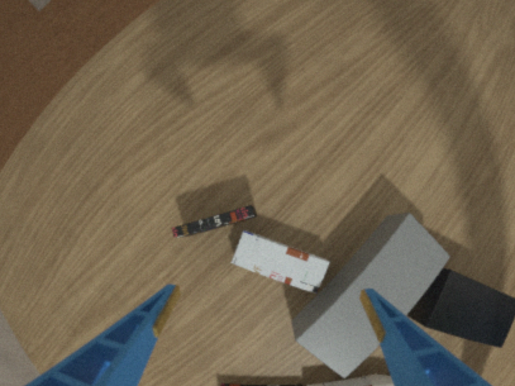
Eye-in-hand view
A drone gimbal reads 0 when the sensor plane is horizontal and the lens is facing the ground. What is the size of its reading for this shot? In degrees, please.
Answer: 8 deg.
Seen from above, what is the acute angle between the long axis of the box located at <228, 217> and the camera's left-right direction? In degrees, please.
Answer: 16 deg.
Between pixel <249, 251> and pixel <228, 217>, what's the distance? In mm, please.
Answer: 38 millimetres.
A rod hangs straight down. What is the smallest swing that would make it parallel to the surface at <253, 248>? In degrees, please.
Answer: 90 deg.
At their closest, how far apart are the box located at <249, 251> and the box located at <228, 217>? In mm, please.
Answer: 10 millimetres.
